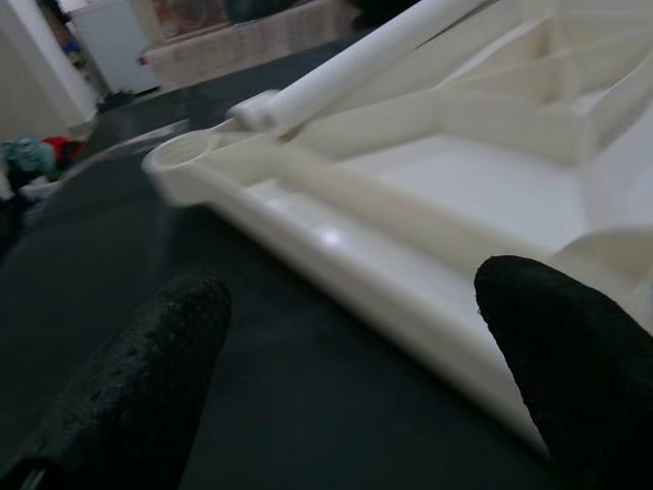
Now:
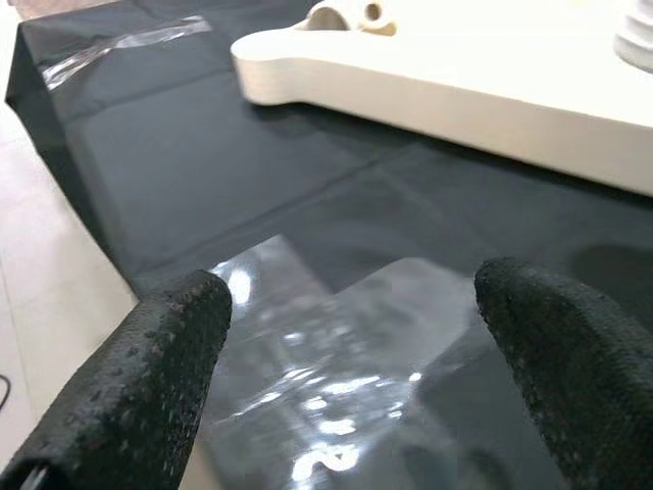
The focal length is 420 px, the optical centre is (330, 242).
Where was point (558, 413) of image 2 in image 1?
on the gripper
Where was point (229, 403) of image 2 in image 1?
out of view
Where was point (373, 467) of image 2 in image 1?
out of view
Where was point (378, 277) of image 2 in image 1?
hidden
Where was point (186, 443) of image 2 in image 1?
on the gripper
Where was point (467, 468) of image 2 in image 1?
out of view
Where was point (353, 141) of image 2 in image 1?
hidden
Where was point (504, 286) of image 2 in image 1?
on the gripper
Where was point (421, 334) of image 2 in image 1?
out of view
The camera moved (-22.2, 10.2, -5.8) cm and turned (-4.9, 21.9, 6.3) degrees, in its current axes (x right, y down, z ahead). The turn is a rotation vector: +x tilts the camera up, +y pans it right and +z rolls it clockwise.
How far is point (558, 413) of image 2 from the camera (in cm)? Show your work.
Same point in image 1: it moves with the camera, so can't triangulate
Depth by eye ≈ 7.3 cm
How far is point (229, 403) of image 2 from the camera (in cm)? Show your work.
Same point in image 1: out of view, so can't triangulate
Depth by eye ≈ 17.1 cm
